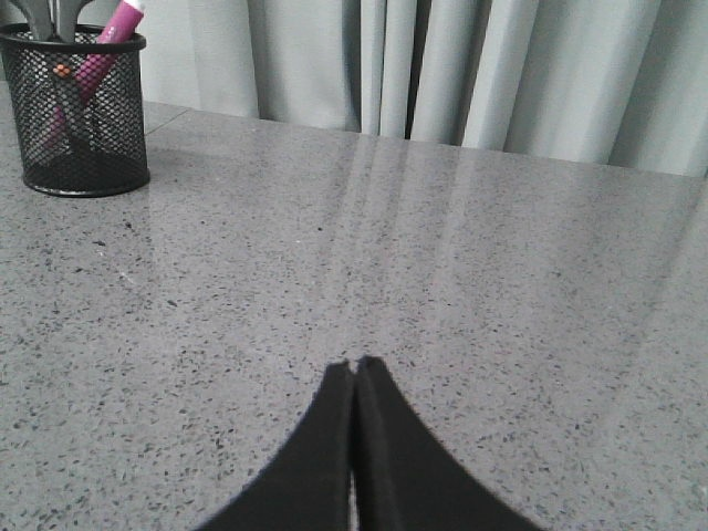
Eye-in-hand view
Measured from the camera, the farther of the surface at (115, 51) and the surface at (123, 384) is the surface at (115, 51).
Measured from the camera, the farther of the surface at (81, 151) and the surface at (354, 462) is the surface at (81, 151).
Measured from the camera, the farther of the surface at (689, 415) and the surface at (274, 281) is the surface at (274, 281).
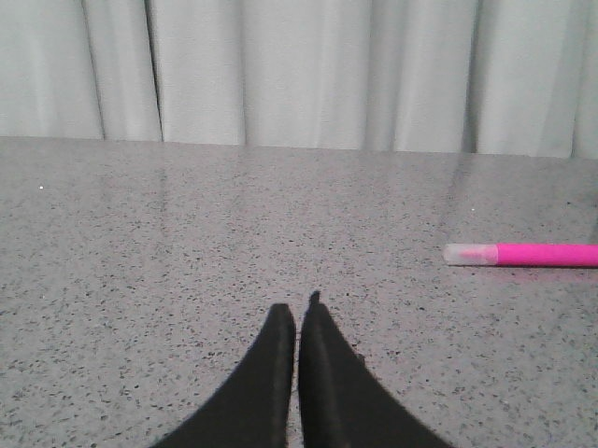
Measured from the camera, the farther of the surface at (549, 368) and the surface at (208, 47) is the surface at (208, 47).
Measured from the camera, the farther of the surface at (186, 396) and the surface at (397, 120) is the surface at (397, 120).
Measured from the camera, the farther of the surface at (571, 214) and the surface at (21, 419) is the surface at (571, 214).
